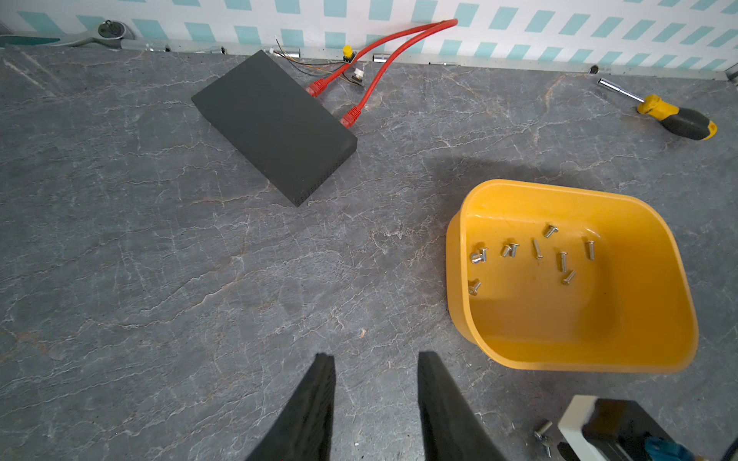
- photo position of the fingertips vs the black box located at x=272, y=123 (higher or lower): Lower
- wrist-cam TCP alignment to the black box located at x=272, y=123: Left 11.0 centimeters, up 5.2 centimeters
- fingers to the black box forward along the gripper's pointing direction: 23.9 centimeters
